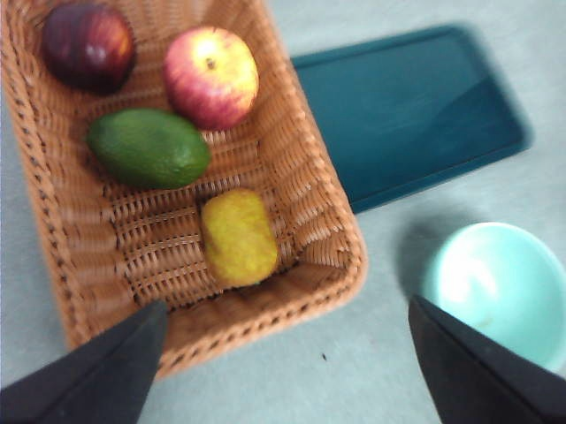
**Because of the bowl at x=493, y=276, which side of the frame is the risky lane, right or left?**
right

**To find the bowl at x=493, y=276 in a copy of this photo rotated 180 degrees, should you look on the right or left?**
left

